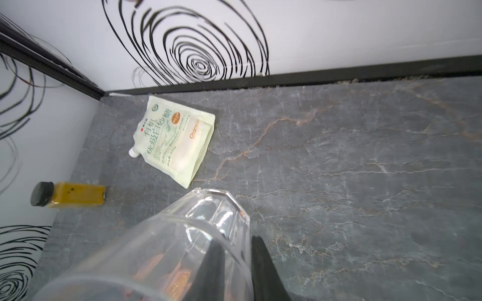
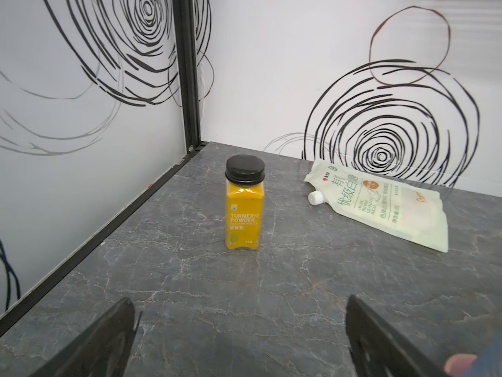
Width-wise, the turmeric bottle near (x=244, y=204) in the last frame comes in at 1.6 in.
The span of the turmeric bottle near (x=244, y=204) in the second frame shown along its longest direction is 4.2 in.
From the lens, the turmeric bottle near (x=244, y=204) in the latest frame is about 9.6 in away.
